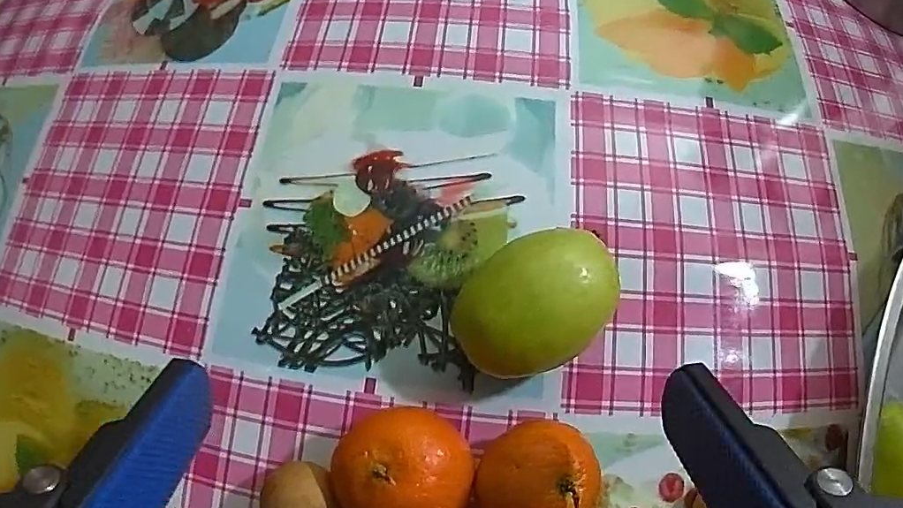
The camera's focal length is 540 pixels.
To photograph it on a seamless paper sweep, which of the green apple or the small brown fruit located at (296, 506) would need the shorter sheet? The small brown fruit
From a fixed spot the same distance from both, which of the green apple or the small brown fruit located at (296, 506) would need less zoom to fill the frame? The green apple
Which side edge of the image does the small brown fruit located at (296, 506) manage to be nearer to than the green apple, right or left? Left
Putting the small brown fruit located at (296, 506) into the spot the green apple currently occupies means moving it which way in the image, left or right? Right
